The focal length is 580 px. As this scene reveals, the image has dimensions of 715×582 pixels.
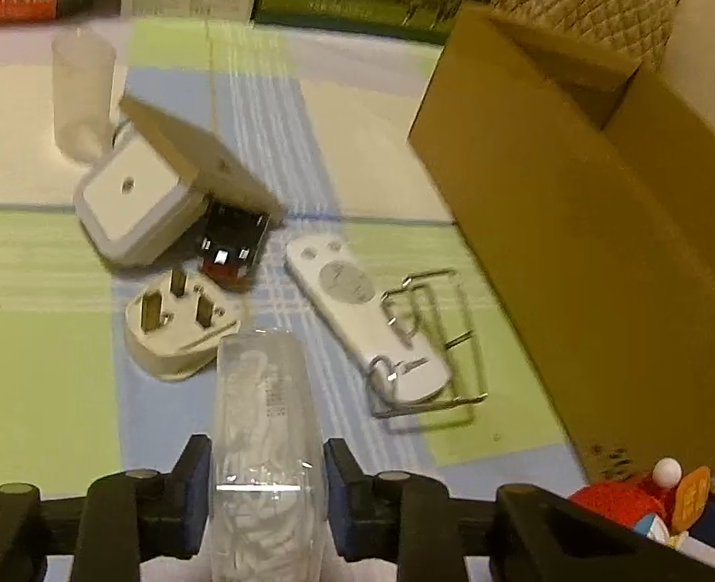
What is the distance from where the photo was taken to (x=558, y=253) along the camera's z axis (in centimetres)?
31.3

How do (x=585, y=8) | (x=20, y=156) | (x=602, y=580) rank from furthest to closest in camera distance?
(x=585, y=8), (x=20, y=156), (x=602, y=580)

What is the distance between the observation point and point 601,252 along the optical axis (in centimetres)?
28.3

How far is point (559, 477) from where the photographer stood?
0.29 meters

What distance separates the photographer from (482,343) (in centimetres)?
34.2

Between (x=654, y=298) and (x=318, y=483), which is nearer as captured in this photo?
(x=318, y=483)

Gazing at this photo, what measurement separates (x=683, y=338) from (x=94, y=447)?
267 mm

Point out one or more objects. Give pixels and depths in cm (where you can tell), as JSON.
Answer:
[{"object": "white adapter", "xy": [137, 203], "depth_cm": 27.9}, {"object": "translucent cup", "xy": [84, 90], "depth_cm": 29.9}, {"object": "white remote", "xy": [366, 315], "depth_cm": 30.5}, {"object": "wire rack", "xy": [431, 345]}, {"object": "white plug", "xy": [181, 326], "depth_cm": 25.6}, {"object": "beige lid", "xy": [199, 159], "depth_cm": 29.6}]

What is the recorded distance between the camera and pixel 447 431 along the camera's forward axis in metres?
0.29

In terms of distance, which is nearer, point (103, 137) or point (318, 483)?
point (318, 483)

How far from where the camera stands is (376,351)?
29.1 centimetres

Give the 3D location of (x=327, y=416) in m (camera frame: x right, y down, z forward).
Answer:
(-0.014, 0.060, 0.273)

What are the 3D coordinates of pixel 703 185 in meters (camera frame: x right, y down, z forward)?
(0.298, -0.089, 0.422)

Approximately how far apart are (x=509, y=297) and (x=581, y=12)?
0.63 m

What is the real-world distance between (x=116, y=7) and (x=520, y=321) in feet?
1.53

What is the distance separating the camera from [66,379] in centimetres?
23.6

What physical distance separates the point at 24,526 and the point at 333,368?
222 mm

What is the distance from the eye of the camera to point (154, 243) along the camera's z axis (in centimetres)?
28.3
